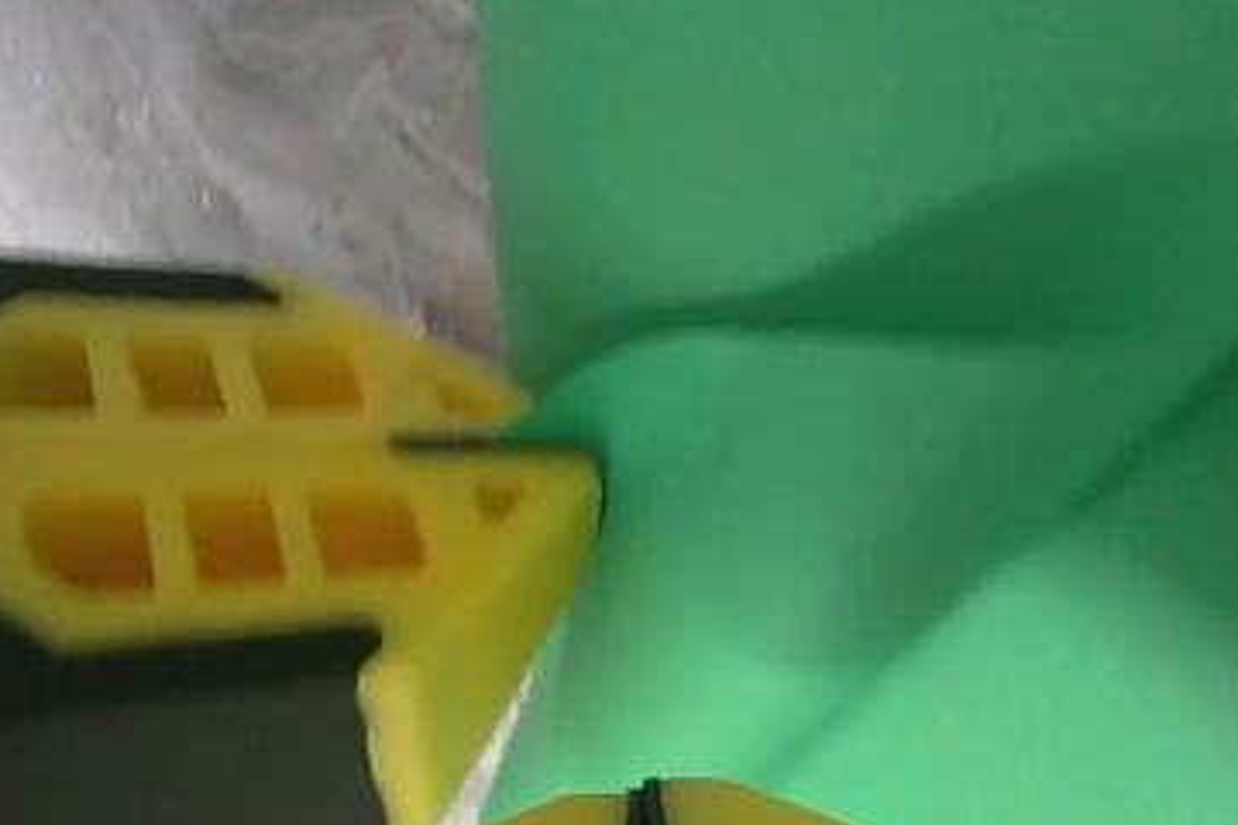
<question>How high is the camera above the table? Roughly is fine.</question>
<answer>The camera is 10 centimetres above the table.</answer>
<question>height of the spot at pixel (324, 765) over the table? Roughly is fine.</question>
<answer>Relative to the table, the height of the spot at pixel (324, 765) is 4 centimetres.</answer>
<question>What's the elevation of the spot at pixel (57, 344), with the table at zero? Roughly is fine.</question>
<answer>Measured up from the table, the spot at pixel (57, 344) is at 5 centimetres.</answer>
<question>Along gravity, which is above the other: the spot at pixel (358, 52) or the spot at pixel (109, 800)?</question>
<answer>Of the spot at pixel (358, 52) and the spot at pixel (109, 800), the spot at pixel (109, 800) is higher.</answer>
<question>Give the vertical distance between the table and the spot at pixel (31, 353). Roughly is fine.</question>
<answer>Relative to the table, the height of the spot at pixel (31, 353) is 5 centimetres.</answer>
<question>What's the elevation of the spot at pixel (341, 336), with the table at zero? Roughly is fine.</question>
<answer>Measured up from the table, the spot at pixel (341, 336) is at 2 centimetres.</answer>
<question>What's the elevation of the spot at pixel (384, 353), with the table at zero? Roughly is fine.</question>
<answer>Relative to the table, the height of the spot at pixel (384, 353) is 2 centimetres.</answer>
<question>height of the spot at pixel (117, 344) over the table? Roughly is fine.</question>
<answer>Relative to the table, the height of the spot at pixel (117, 344) is 4 centimetres.</answer>
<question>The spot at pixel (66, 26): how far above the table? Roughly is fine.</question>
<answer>Relative to the table, the height of the spot at pixel (66, 26) is 0 centimetres.</answer>
